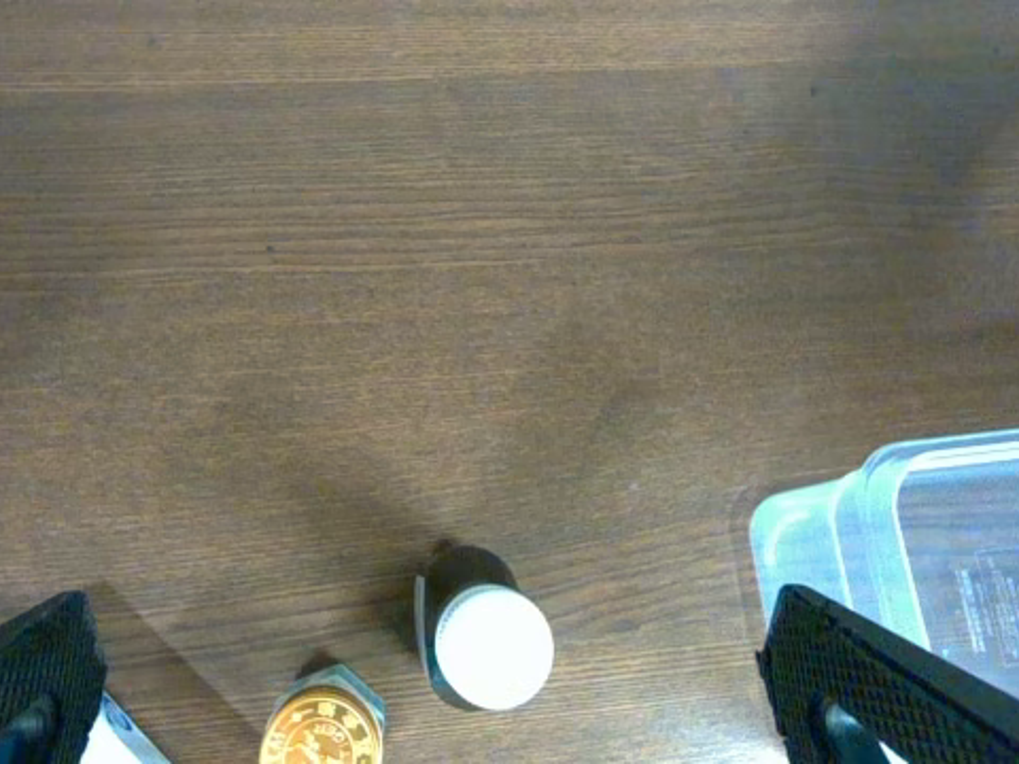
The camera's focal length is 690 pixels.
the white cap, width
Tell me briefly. The real-world width of the white cap is close to 32 mm.
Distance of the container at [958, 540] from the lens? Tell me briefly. Measured from the camera, the container at [958, 540] is 308 mm away.
